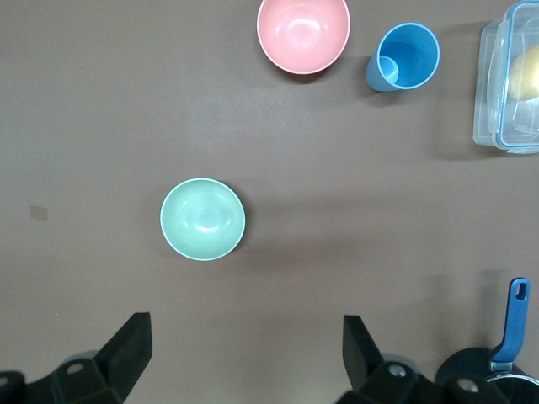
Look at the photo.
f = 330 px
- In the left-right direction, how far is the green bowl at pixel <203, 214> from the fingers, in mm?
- 104 millimetres to the left.
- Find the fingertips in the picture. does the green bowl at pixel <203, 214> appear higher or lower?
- Higher.
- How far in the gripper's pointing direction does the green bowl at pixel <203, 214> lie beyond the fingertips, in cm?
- 40.7 centimetres.
